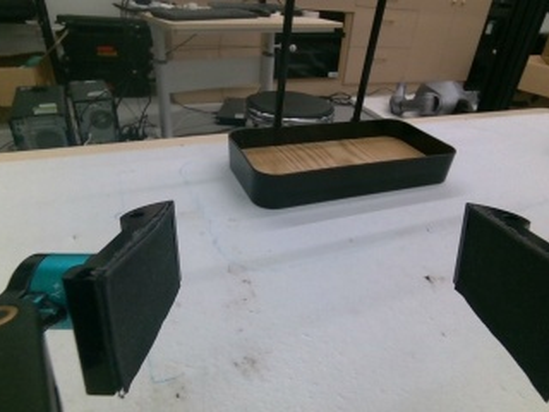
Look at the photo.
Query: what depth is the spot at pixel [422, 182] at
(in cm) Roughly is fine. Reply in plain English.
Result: The estimated depth of the spot at pixel [422, 182] from the camera is 35 centimeters.
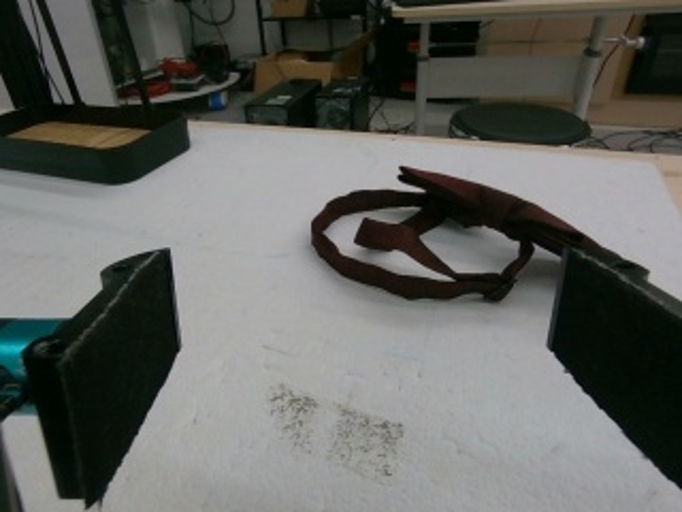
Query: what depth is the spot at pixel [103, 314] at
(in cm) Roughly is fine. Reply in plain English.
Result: The estimated depth of the spot at pixel [103, 314] from the camera is 7 centimeters.
